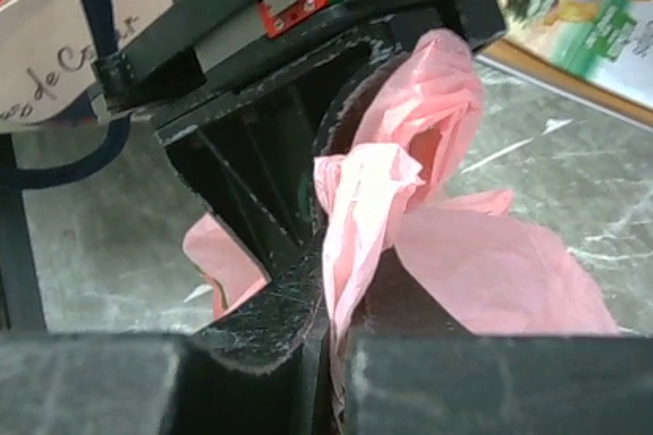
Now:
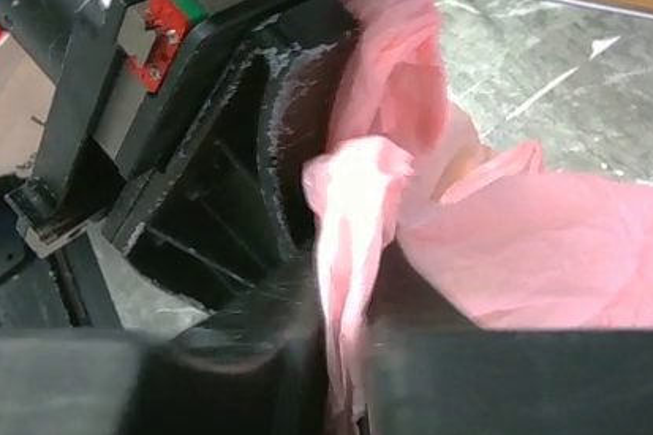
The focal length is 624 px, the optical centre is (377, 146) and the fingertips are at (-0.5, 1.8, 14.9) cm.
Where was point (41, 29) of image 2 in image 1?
out of view
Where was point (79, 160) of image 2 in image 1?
[172, 60]
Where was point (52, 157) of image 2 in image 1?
[149, 47]
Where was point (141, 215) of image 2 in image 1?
[197, 119]
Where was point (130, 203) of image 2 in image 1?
[192, 105]
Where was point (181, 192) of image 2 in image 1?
[239, 114]
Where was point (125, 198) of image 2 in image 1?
[189, 100]
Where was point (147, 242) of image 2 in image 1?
[188, 142]
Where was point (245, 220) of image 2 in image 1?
[279, 151]
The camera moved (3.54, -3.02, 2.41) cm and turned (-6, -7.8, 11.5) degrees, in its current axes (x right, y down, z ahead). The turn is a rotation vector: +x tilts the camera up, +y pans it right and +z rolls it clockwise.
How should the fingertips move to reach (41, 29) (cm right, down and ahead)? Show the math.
Same point in image 1: out of view, so can't triangulate
Depth by eye ≈ 13.1 cm
Right of the camera = (x - centre x) · depth / focal length = (41 - 377) · 13.1 / 624 = -7.1 cm
Down from the camera = (y - centre y) · depth / focal length = (29 - 146) · 13.1 / 624 = -2.5 cm
From the fingertips = (right, down, depth) - fingertips = (-7.1, -2.5, 13.1) - (-0.5, 1.8, 14.9) = (-6.6, -4.3, -1.8) cm
Between the fingers? no
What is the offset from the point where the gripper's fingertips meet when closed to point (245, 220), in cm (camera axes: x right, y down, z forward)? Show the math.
Same point in image 1: (279, 151)
Lens distortion: small
Without the rotation = (279, 151) rotated by (6, 7.8, -11.5) degrees = (360, 97)
Shift in y = 97 - 220 = -123 px
Pixels from centre = 97 - 146 = -49 px
Depth = (focal length · move down - pixels from centre · move ahead) / shift = (624 · (-3.02) - (-49) · 2.41) / (-123) = (-1884.48 - (-118.09)) / (-123) = -1766.39 / (-123) = 14.4 cm
Right of the camera = (x - centre x) · depth / focal length = (245 - 377) · 14.4 / 624 = -3.0 cm
Down from the camera = (y - centre y) · depth / focal length = (220 - 146) · 14.4 / 624 = 1.7 cm
From the fingertips = (right, down, depth) - fingertips = (-3.0, 1.7, 14.4) - (-0.5, 1.8, 14.9) = (-2.5, -0.1, -0.5) cm
Between the fingers? maybe
